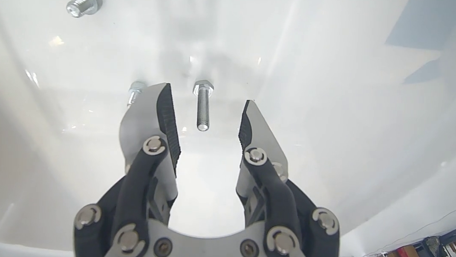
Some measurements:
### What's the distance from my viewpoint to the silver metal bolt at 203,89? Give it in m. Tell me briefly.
Looks like 0.142 meters.

